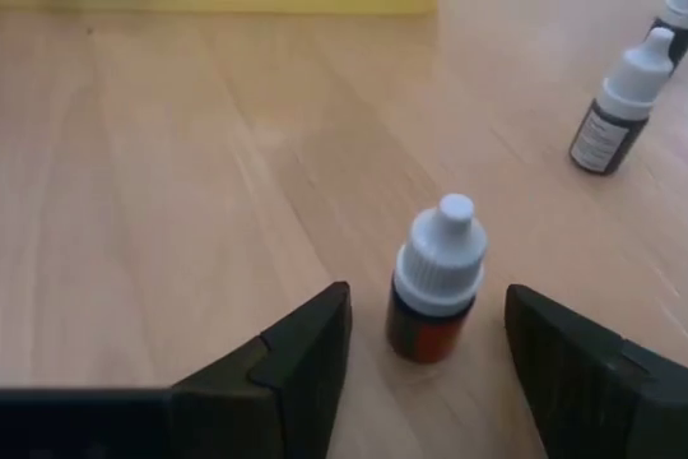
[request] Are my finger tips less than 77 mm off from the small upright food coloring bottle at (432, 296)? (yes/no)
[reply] Yes.
